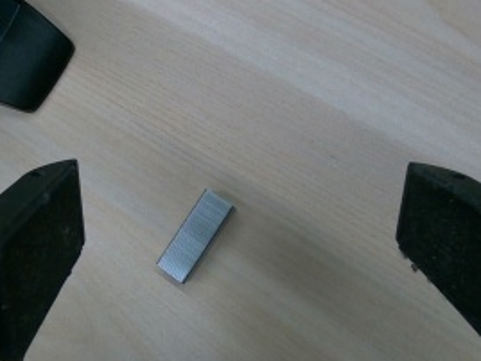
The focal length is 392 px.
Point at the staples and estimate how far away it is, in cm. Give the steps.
Location: (198, 238)
Endpoints: (169, 274), (220, 198)
Size in pixels = √((220 − 169)² + (274 − 198)²) = 92 px
Physical size ≈ 3.3 cm
Distance = focal length × physical size / size in pixels = 392 × 3.3 / 92 = 14.1 cm
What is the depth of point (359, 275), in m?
0.141
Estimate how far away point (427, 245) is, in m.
0.089
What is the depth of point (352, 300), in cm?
14.0
